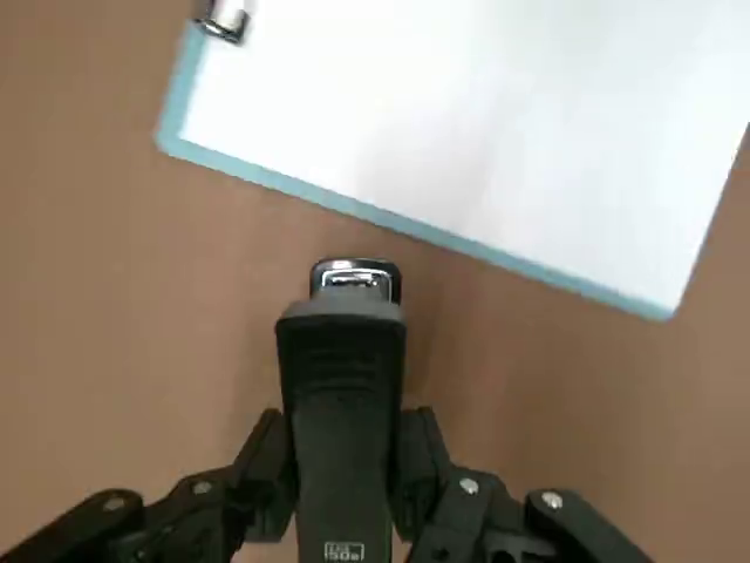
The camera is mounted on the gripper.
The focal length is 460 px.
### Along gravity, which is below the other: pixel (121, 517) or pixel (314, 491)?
Pixel (314, 491)

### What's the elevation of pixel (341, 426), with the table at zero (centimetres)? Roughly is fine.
14 cm

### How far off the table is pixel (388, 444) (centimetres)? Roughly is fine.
14 cm

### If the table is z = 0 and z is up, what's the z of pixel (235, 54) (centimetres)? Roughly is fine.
0 cm

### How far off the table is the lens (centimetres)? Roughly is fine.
25 cm

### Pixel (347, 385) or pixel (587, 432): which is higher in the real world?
Pixel (347, 385)

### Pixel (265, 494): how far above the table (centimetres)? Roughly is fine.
15 cm

